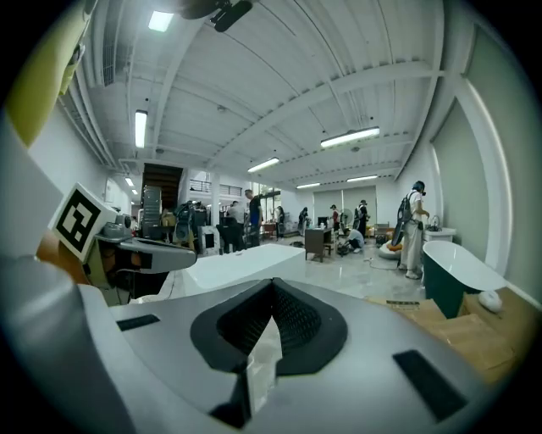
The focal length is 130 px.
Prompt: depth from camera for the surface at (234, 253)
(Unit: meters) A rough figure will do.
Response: Its depth is about 1.70 meters.

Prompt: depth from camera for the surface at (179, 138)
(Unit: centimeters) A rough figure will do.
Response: Approximately 237 centimeters.

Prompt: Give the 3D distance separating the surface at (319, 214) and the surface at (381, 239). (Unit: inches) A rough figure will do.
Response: Straight line: 96 inches.

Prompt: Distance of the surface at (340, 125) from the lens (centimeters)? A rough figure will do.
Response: Approximately 214 centimeters.

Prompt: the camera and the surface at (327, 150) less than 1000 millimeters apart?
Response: no

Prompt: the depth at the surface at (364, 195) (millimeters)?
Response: That's 4481 millimeters.

